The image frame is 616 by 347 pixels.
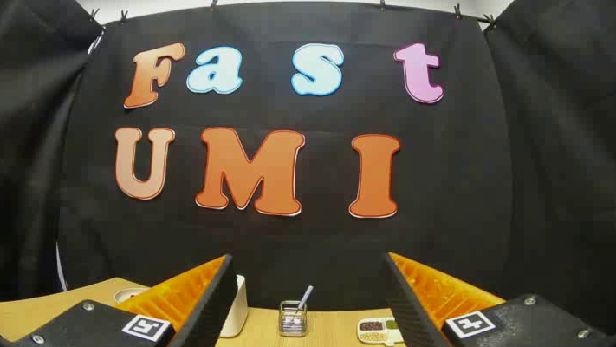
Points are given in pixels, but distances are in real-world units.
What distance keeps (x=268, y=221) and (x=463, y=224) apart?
0.62 m

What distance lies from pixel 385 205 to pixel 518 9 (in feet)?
3.65

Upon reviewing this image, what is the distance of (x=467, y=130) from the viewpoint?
2.865ft

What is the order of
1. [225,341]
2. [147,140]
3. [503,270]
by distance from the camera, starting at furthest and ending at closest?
[147,140], [503,270], [225,341]

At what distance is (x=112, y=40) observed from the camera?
1.12 metres

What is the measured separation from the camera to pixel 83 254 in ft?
2.94

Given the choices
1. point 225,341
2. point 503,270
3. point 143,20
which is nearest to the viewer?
point 225,341

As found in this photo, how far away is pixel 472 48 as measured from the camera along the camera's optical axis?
0.96 meters

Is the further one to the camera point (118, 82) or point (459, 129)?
point (118, 82)

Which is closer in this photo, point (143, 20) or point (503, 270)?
point (503, 270)

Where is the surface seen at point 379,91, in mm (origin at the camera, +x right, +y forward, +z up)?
(252, 928, 323)

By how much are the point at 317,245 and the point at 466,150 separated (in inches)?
23.98

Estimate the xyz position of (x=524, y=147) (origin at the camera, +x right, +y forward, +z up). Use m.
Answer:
(0.757, 0.781, 0.076)

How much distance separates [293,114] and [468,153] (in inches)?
24.29

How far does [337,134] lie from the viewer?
2.953 ft

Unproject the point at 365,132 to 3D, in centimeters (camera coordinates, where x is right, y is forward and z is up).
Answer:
(18.6, 89.9, 15.1)

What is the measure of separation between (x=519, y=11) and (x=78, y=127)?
208.1 cm

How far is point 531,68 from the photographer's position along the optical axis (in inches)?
29.53

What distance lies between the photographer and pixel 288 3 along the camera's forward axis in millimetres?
1068

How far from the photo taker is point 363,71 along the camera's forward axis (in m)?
0.95

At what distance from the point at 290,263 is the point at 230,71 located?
808 millimetres

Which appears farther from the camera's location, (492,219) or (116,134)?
(116,134)

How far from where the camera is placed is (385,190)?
863 mm
